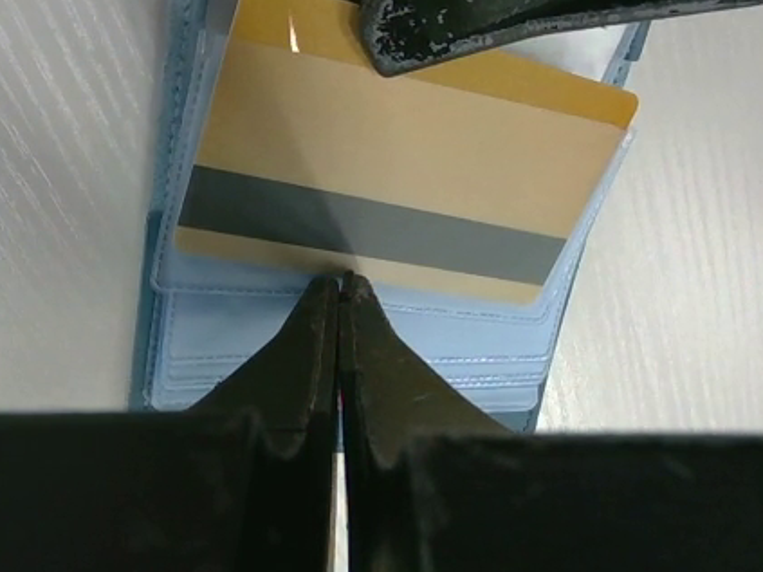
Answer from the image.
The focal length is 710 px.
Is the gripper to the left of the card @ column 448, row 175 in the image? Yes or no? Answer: yes
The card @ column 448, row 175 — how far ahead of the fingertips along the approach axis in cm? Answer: 1.6
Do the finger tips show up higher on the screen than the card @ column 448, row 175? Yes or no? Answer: no
